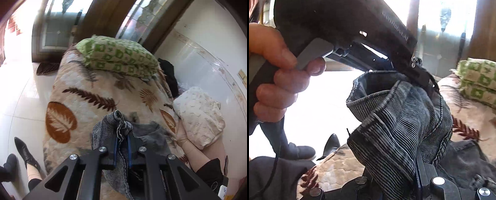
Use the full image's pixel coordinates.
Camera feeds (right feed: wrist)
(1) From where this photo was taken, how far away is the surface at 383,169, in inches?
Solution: 3.2 inches
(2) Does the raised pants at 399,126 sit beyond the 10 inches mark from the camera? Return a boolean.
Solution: false
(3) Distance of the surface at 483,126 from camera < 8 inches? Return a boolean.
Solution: false
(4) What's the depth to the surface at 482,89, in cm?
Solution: 41.2 centimeters
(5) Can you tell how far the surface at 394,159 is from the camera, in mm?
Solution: 85 millimeters
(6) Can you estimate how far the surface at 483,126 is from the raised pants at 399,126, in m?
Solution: 0.369 meters
